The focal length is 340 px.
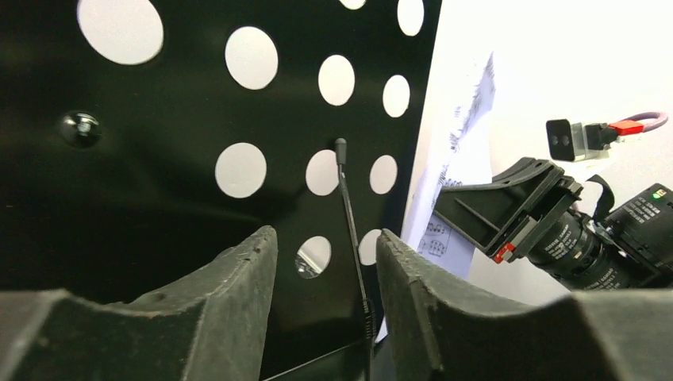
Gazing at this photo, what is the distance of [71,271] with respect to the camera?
0.366 ft

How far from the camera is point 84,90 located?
0.104 meters

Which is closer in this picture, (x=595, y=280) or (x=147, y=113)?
(x=147, y=113)

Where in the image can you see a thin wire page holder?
(349, 214)

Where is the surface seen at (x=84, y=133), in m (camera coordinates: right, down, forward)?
(-0.077, -0.019, 0.106)

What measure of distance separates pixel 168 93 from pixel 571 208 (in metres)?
0.355

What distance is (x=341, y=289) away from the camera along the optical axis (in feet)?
0.685

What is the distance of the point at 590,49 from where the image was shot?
542 millimetres

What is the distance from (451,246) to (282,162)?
232mm

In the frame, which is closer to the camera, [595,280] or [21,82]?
[21,82]

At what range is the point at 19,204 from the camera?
0.099 meters

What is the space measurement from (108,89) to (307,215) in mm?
101

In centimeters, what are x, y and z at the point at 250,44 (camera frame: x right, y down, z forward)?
(-3.2, -6.0, 13.7)

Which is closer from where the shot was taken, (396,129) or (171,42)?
(171,42)

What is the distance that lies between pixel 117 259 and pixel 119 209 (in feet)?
0.059

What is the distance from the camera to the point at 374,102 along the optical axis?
0.191m

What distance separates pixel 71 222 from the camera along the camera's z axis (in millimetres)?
109

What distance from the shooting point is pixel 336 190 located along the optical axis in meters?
0.187

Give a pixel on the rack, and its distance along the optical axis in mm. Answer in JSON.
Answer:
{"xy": [159, 159], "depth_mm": 123}
